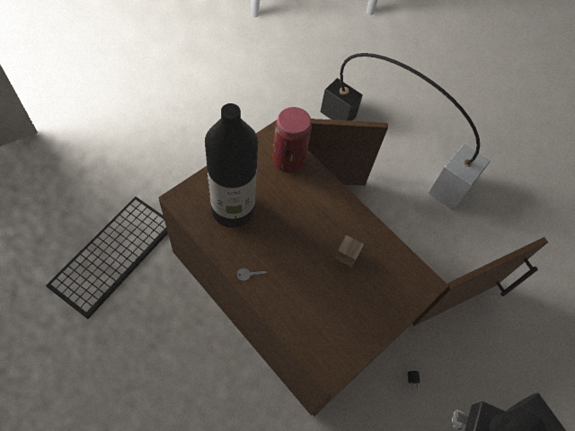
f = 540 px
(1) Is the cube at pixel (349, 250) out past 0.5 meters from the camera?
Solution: yes
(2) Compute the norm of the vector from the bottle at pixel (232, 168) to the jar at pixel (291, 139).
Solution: 0.20 meters
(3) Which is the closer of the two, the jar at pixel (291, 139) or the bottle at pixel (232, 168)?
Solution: the bottle
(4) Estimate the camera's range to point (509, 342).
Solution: 1.27 meters
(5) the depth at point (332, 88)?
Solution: 1.47 meters
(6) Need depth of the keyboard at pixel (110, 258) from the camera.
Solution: 1.28 meters
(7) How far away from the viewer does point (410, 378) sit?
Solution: 1.20 meters
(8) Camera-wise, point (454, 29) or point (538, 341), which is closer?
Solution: point (538, 341)
